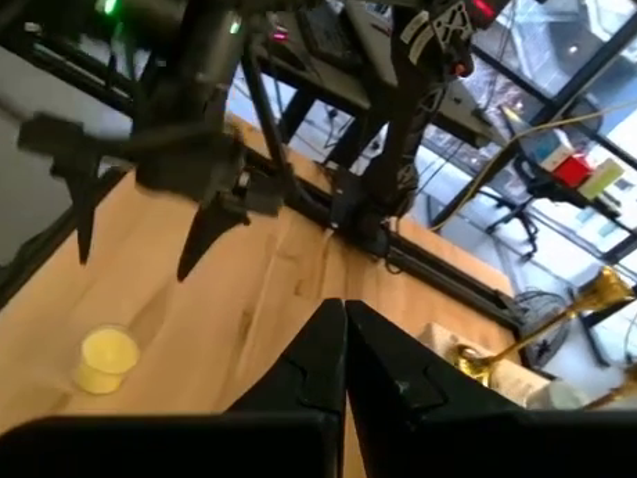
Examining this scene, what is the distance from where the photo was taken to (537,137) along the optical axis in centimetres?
242.9

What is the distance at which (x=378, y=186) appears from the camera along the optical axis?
0.716 m

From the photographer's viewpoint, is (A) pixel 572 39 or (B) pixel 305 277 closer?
(B) pixel 305 277

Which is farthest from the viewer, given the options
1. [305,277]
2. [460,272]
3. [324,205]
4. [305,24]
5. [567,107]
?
[567,107]

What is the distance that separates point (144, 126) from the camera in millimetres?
300

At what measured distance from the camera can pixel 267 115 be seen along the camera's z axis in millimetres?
669

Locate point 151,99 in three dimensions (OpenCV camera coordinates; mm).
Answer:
(-111, -93, 296)

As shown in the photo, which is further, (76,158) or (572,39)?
(572,39)

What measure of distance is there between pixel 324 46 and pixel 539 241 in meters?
3.392

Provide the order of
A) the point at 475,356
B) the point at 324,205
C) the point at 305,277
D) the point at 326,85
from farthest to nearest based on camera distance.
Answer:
the point at 326,85 → the point at 324,205 → the point at 305,277 → the point at 475,356

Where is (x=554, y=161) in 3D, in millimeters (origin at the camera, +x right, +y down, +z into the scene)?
(1177, -387, 2259)

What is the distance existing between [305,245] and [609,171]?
216.8cm

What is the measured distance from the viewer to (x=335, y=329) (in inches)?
3.38

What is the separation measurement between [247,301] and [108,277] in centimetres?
16.7

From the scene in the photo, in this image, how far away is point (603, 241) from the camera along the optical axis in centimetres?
424.1

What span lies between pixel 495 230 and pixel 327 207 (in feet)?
10.195

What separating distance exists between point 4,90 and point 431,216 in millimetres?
2473

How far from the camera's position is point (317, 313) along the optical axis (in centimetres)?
9.7

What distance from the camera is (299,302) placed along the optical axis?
61.7 cm

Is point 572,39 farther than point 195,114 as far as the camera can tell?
Yes

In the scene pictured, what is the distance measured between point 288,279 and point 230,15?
401 millimetres

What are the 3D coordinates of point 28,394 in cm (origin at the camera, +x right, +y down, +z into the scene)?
(-24.3, 13.0, 36.7)

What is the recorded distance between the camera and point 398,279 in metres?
0.782
